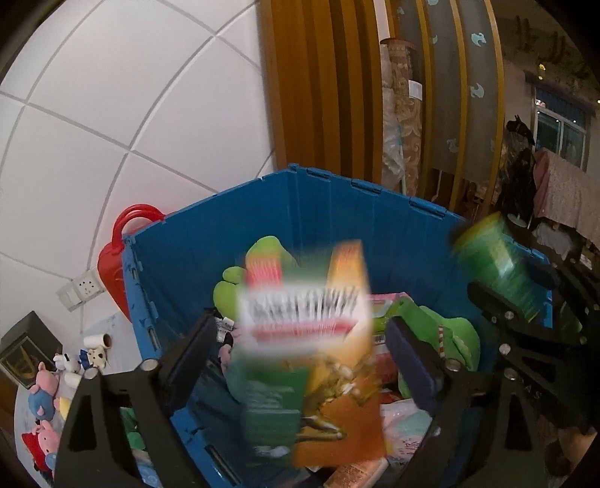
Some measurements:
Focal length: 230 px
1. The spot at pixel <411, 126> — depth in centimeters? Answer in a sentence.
The range from the camera to the spot at pixel <411, 126> is 89.5 cm.
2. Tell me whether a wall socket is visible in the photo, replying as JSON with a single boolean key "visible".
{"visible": true}
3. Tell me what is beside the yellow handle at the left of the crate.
The handle at the left of the crate is red, not yellow, and it is beside the white wall.
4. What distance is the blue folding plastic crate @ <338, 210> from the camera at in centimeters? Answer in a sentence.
Measured from the camera, the blue folding plastic crate @ <338, 210> is 45.2 cm away.
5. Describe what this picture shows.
A blurry green and orange package is in front of a blue plastic crate holding green plush toys and other items, with dark gripper parts in the foreground, small toys to the left and a white tiled wall behind.
